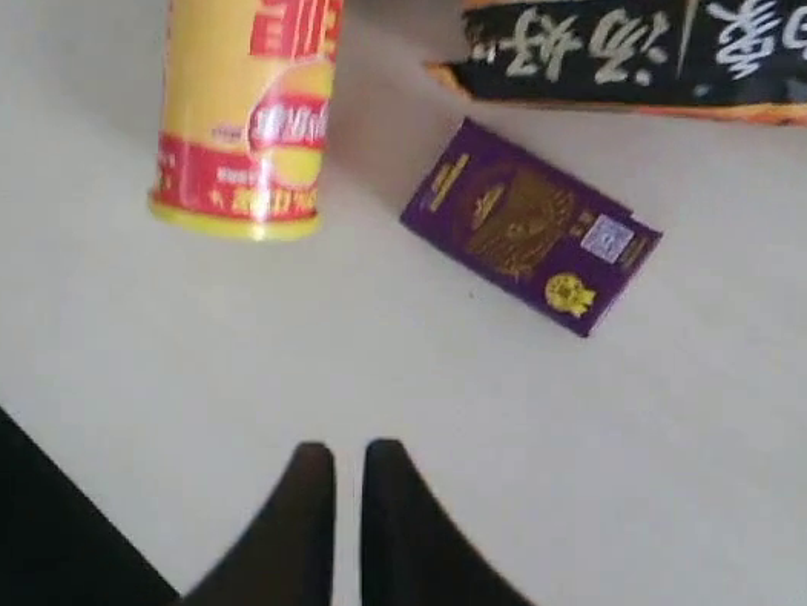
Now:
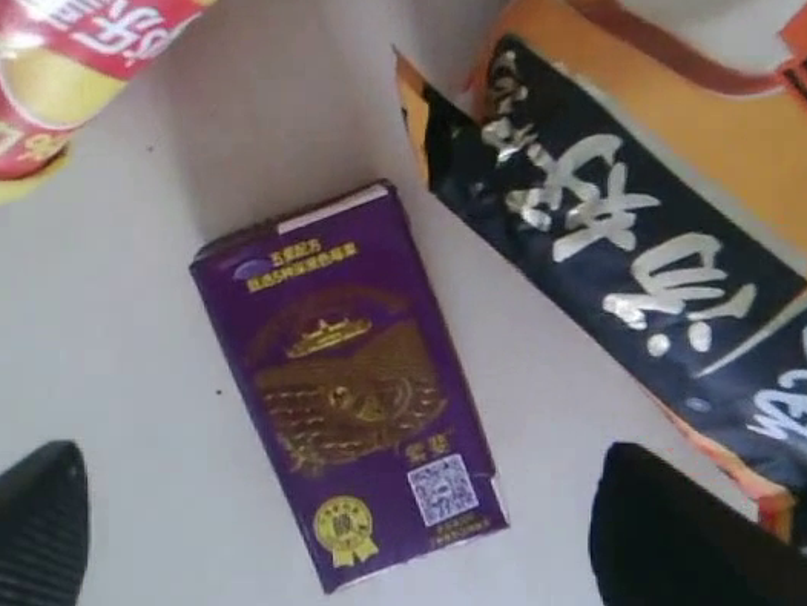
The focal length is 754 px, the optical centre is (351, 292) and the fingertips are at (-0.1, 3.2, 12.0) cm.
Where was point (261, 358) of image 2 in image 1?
[461, 239]
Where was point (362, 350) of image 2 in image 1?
[508, 199]
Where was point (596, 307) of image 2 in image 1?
[596, 86]
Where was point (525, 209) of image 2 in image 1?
[518, 70]
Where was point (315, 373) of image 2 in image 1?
[493, 226]
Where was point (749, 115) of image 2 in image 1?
out of view
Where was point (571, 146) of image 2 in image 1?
[515, 27]
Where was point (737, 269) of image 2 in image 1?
[643, 12]
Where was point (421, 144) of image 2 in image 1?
[455, 86]
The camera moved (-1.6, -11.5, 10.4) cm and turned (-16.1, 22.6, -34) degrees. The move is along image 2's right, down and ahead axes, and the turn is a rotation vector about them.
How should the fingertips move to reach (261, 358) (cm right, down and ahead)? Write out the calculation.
In image 1: (461, 239)
Lens distortion: small
Without the rotation = (461, 239) rotated by (16.1, -22.6, 34) degrees = (251, 11)
Shift in y = 11 − 358 = -347 px
Pixels from centre = 11 − 292 = -281 px
Depth = (focal length × move down − pixels from centre × move ahead) ÷ shift = (754 × (-11.5) − (-281) × 10.4) ÷ (-347) = (-8671 − (-2922.4)) ÷ (-347) = -5748.6 ÷ (-347) = 16.6 cm
Right of the camera = (x − centre x) × depth ÷ focal length = (261 − 351) × 16.6 ÷ 754 = -2.0 cm
Down from the camera = (y − centre y) × depth ÷ focal length = (358 − 292) × 16.6 ÷ 754 = 1.5 cm
Offset = (right, down, depth) − fingertips = (-2.0, 1.5, 16.6) − (-0.1, 3.2, 12.0) = (-1.9, -1.7, 4.6) cm
Between the fingers? no
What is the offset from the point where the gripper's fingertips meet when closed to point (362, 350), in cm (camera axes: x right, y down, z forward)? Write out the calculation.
In image 1: (508, 199)
Lens distortion: small
Without the rotation = (508, 199) rotated by (16.1, -22.6, 34) degrees = (314, 7)
Shift in y = 7 − 350 = -343 px
Pixels from centre = 7 − 292 = -285 px
Depth = (focal length × move down − pixels from centre × move ahead) ÷ shift = (754 × (-11.5) − (-285) × 10.4) ÷ (-343) = (-8671 − (-2964)) ÷ (-343) = -5707 ÷ (-343) = 16.6 cm
Right of the camera = (x − centre x) × depth ÷ focal length = (362 − 351) × 16.6 ÷ 754 = 0.2 cm
Down from the camera = (y − centre y) × depth ÷ focal length = (350 − 292) × 16.6 ÷ 754 = 1.3 cm
Offset = (right, down, depth) − fingertips = (0.2, 1.3, 16.6) − (-0.1, 3.2, 12.0) = (0.3, -1.9, 4.6) cm
Between the fingers? no
